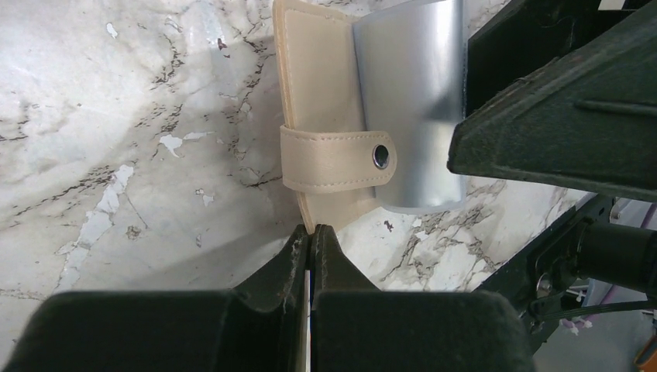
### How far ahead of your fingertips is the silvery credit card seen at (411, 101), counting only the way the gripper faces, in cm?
2.5

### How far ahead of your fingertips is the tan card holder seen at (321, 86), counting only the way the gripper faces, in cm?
2.9

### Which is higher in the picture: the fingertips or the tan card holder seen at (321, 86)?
the tan card holder seen at (321, 86)

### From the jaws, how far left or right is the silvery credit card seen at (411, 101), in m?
right: 0.037

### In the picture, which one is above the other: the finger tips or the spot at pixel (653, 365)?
the finger tips

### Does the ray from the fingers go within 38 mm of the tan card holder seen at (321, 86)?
no

